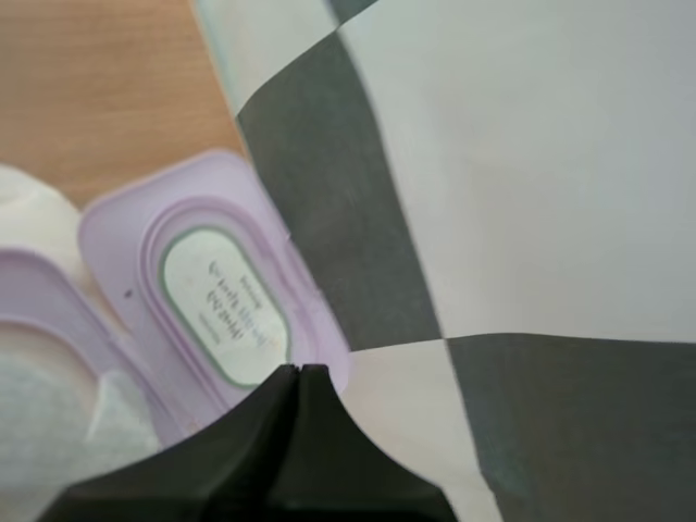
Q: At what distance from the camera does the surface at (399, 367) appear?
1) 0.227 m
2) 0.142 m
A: 1
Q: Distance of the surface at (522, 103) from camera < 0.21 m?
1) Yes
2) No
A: 1
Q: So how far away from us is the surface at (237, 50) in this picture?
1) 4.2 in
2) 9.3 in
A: 2
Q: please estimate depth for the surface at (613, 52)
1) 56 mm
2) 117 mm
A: 2
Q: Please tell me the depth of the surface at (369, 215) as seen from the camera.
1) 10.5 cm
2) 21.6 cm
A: 2
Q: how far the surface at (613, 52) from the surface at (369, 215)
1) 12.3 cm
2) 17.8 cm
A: 1
